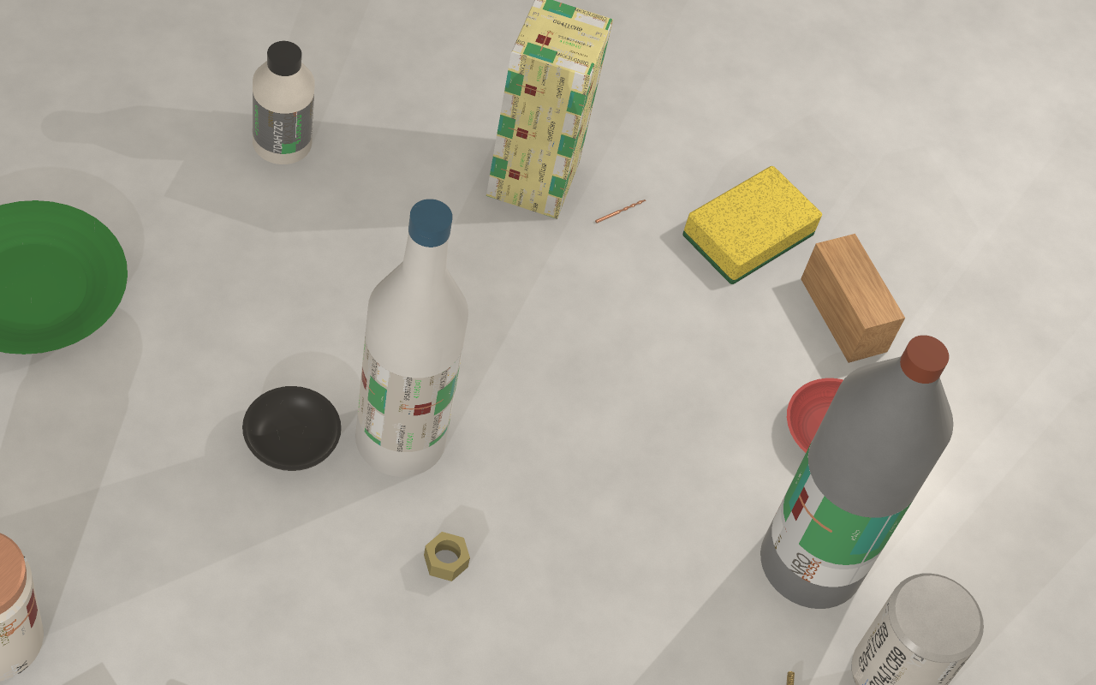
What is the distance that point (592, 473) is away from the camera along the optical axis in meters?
1.516

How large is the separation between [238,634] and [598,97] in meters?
0.660

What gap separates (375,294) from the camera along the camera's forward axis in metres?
1.348

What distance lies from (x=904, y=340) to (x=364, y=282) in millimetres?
493

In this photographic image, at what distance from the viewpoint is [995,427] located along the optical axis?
1601 millimetres

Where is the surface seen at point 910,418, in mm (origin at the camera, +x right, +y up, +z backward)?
(255, -53, -1266)

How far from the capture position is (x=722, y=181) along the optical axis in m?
1.720

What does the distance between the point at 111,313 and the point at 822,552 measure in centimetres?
62.1

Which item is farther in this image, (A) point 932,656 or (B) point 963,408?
(B) point 963,408

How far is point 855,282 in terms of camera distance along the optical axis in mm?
1602

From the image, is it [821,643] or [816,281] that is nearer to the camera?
[821,643]

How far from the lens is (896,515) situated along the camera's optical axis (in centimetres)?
135.6

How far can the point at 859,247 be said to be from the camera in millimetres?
1626

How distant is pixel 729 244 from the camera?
64.39 inches

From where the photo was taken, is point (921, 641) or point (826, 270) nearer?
point (921, 641)

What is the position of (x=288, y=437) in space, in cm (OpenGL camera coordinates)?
(-21.5, -7.9, -149.1)

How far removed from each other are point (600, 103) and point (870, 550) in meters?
0.569
